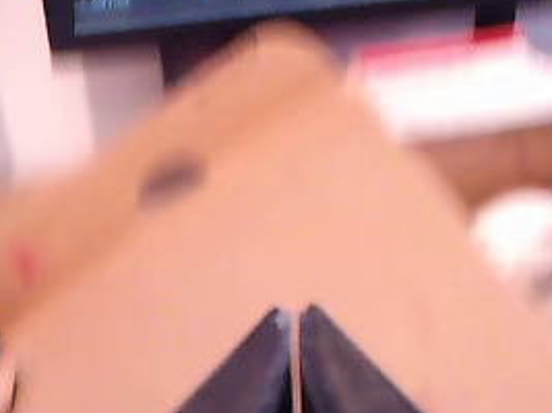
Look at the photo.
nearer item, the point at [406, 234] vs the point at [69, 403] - The point at [406, 234].
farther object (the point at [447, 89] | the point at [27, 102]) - The point at [27, 102].
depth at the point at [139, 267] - 41 cm.
